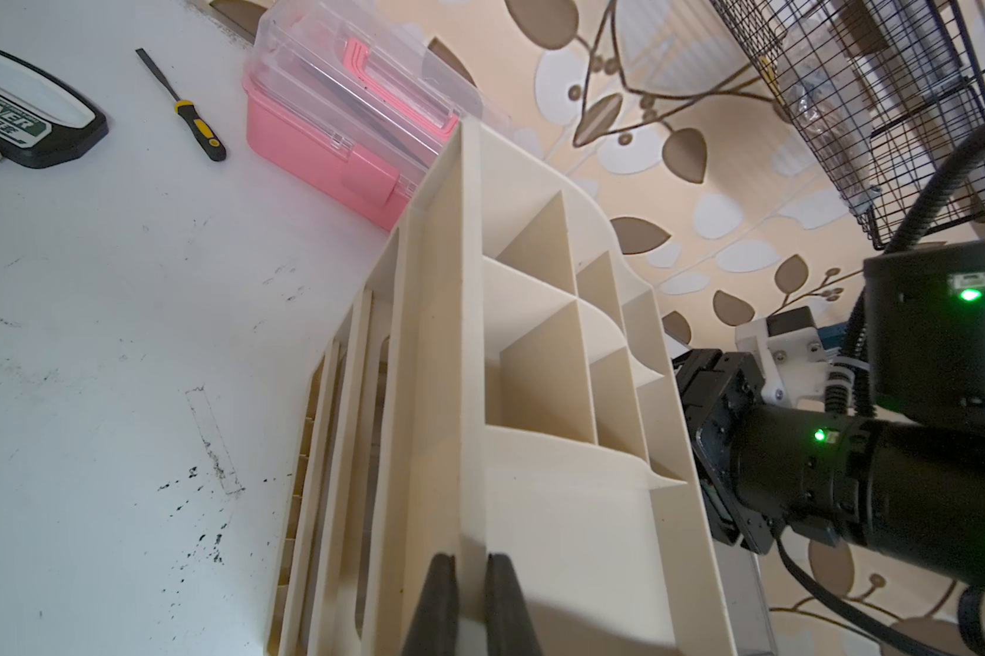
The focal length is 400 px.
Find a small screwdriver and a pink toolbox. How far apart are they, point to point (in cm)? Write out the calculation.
Small screwdriver: at (213, 148), depth ~ 38.4 cm
Pink toolbox: at (359, 101), depth ~ 37.2 cm
Difference in the image plane ~ 15.0 cm
Depth difference = 38.4 - 37.2 = 1.2 cm
Distance = sqrt(difference in the image plane**2 + depth difference**2) = sqrt(15.0**2 + 1.2**2) = 15.0 cm
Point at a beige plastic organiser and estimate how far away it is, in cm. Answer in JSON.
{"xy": [496, 430], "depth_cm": 12.8}
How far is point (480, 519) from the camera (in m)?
0.093
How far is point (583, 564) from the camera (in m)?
0.164
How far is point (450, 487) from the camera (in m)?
0.099
